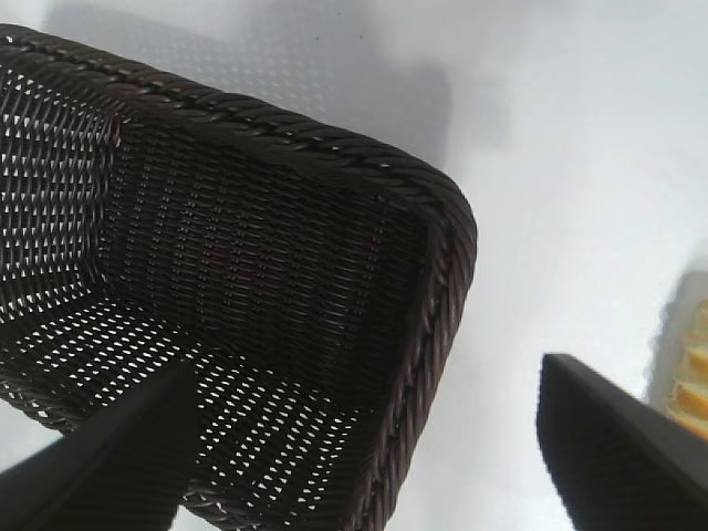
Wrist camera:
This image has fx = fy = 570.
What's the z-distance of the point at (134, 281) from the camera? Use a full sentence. From the viewpoint of this photo, the point at (134, 281) is 0.364 m away.
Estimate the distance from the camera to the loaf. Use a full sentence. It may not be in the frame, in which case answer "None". The photo places the loaf at a depth of 0.250 m.
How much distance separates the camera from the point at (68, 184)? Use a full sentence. In this image, the depth of the point at (68, 184) is roughly 0.356 m.
